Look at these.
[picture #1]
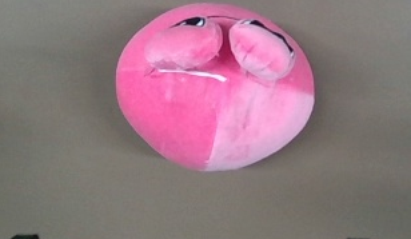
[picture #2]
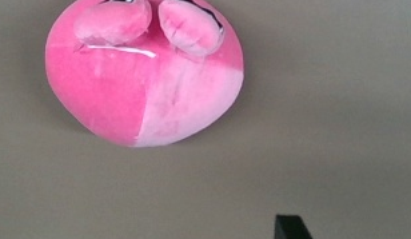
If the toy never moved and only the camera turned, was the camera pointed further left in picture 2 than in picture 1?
no
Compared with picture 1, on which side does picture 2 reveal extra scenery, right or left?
right
